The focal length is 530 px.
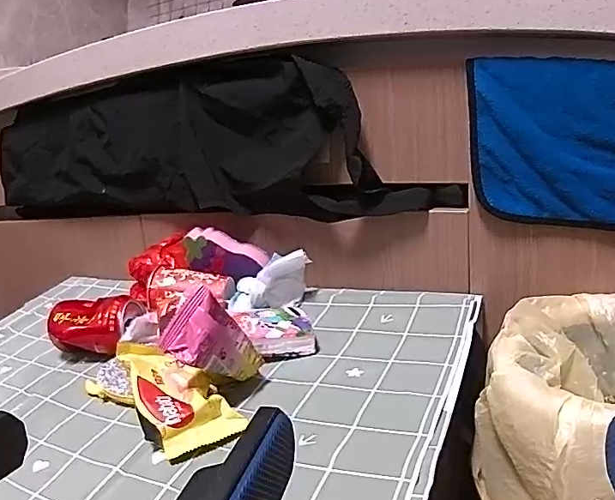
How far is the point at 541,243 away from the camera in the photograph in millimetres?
516

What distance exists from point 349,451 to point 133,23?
1330mm

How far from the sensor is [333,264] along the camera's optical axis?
2.027 feet

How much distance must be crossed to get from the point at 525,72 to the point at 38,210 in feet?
2.502

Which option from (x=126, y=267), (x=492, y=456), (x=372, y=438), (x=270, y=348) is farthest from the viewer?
(x=126, y=267)

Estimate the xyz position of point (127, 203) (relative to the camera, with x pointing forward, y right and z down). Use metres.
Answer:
(0.702, -0.253, -0.064)

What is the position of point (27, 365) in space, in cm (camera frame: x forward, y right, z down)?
(51.6, -31.9, 11.8)

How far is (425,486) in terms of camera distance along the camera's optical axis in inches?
11.31

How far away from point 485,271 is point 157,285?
0.353 meters

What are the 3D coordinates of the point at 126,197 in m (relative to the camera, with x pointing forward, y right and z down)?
(0.697, -0.253, -0.072)

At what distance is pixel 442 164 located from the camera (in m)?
0.537

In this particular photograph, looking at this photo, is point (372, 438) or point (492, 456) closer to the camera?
point (372, 438)

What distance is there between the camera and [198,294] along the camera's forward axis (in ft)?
1.255

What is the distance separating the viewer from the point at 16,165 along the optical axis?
784mm

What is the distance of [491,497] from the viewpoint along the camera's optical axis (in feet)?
1.318

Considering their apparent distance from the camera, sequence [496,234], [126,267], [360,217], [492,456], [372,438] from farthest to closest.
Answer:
[126,267] → [360,217] → [496,234] → [492,456] → [372,438]

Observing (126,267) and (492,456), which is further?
(126,267)

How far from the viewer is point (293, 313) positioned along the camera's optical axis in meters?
0.502

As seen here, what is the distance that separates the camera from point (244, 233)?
25.79 inches

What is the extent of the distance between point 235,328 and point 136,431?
0.116m

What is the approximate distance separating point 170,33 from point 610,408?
0.604 m

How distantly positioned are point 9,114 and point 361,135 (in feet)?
2.095

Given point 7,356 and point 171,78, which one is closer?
point 7,356
